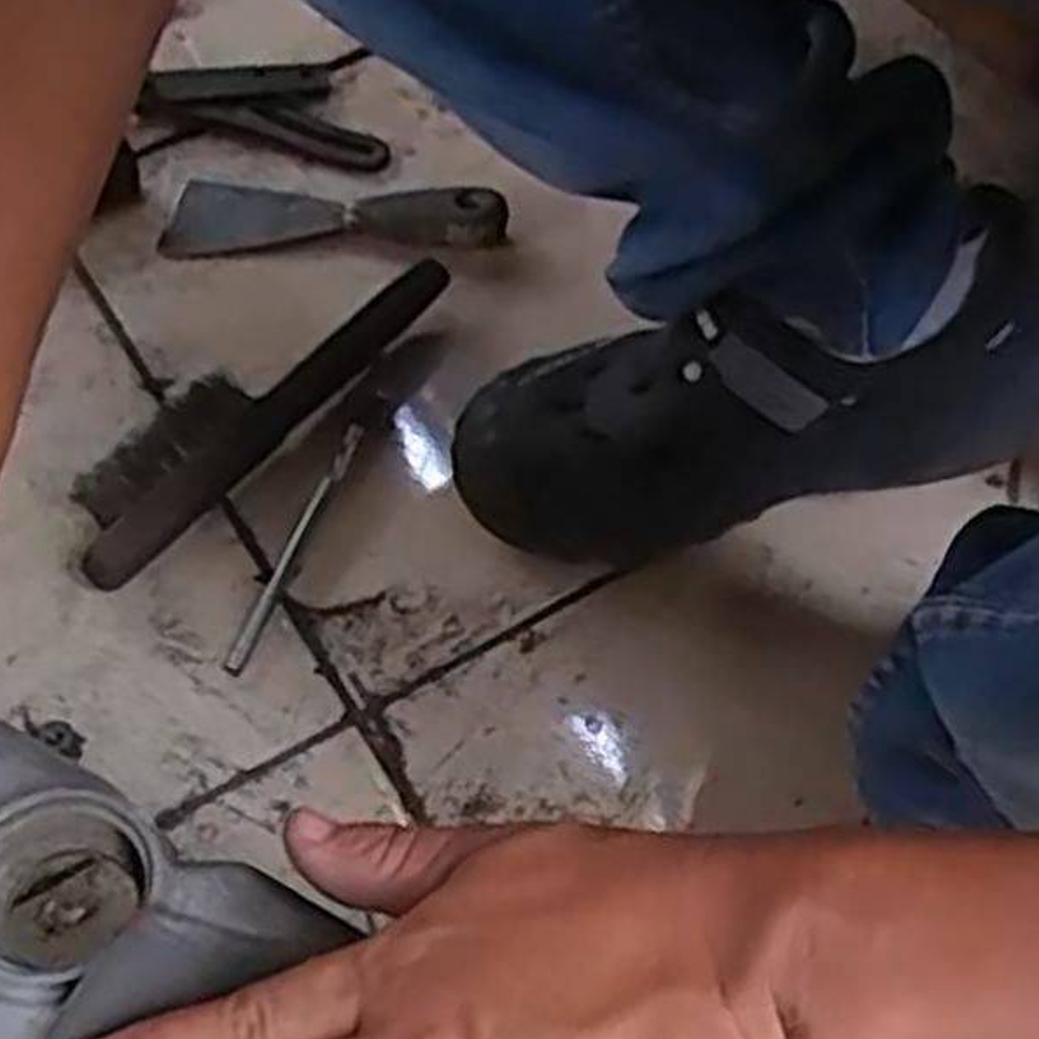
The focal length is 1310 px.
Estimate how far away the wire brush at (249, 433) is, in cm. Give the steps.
Edges: (79, 573), (435, 260)
Actual span across the view: about 23.5 cm
Apparent span = sqrt((435 - 79)^2 + (573 - 260)^2) = 474 px
Distance from the camera = focal length * actual span / apparent span = 1310 * 23.5 / 474 = 64.9 cm
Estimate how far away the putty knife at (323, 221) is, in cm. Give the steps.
Edges: (167, 221), (508, 219)
Actual span across the view: about 18.6 cm
Apparent span = sqrt((508 - 167)^2 + (221 - 219)^2) = 341 px
Distance from the camera = focal length * actual span / apparent span = 1310 * 18.6 / 341 = 71.5 cm
